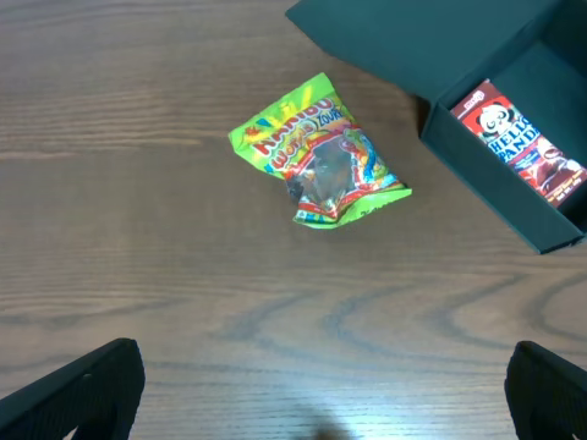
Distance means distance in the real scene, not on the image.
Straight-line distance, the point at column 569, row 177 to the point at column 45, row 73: 62.7 centimetres.
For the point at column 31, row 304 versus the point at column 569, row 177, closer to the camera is the point at column 569, row 177.
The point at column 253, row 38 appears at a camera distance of 50.6 centimetres.
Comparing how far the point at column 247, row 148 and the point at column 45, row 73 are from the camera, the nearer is the point at column 247, row 148.
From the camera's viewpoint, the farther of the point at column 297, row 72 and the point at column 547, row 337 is the point at column 297, row 72.
